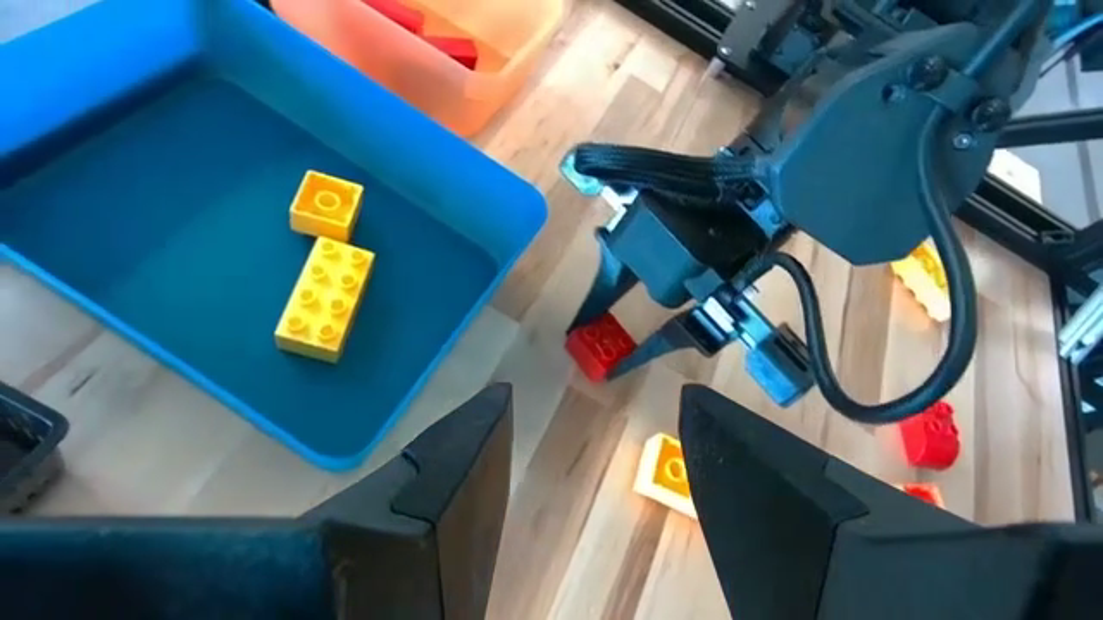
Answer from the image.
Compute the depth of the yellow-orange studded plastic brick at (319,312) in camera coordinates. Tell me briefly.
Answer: The depth is 29.4 centimeters.
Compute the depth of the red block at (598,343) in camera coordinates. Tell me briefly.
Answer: The depth is 34.3 centimeters.
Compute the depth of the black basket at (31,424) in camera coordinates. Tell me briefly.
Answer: The depth is 22.0 centimeters.
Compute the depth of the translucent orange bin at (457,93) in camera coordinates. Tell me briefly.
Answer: The depth is 36.6 centimeters.
